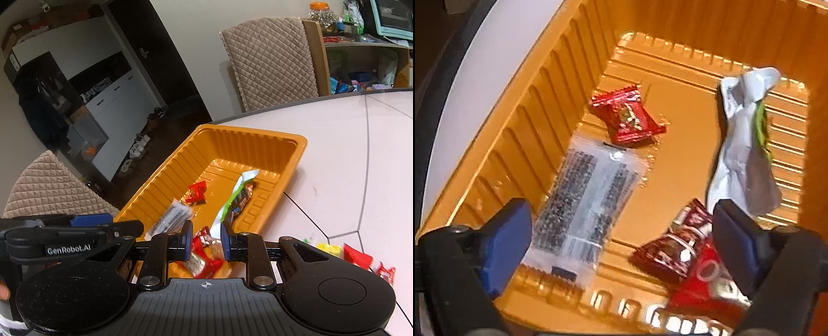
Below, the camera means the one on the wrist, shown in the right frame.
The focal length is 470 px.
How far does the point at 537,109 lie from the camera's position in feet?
0.84

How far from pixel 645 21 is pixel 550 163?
14.6cm

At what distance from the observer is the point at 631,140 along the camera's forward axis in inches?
11.57

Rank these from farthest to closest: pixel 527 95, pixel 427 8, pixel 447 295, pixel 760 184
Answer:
pixel 427 8, pixel 760 184, pixel 527 95, pixel 447 295

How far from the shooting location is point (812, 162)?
0.30m

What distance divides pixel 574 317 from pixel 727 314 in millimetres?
80

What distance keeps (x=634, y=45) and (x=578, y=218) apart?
0.539 ft

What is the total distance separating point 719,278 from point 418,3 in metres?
1.52

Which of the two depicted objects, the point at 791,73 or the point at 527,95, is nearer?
the point at 527,95

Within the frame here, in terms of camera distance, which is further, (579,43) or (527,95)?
(579,43)

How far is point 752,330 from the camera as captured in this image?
0.219 feet

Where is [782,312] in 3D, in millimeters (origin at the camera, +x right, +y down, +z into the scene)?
(26, 24, 71)

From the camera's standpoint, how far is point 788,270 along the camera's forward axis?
0.280ft

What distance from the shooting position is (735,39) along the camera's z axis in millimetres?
342

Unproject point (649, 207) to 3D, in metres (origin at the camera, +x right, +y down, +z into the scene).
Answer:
(0.017, 0.024, 0.287)

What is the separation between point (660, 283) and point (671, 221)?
0.04 metres

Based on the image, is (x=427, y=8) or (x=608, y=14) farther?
(x=427, y=8)

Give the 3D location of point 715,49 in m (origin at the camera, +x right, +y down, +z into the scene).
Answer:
(0.075, -0.093, 0.353)

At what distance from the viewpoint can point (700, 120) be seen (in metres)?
0.32

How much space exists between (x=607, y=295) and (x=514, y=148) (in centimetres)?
9.6

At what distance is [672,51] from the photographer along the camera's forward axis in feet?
1.16

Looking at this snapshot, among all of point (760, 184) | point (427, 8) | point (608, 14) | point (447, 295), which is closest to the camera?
point (447, 295)

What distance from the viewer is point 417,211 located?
271mm
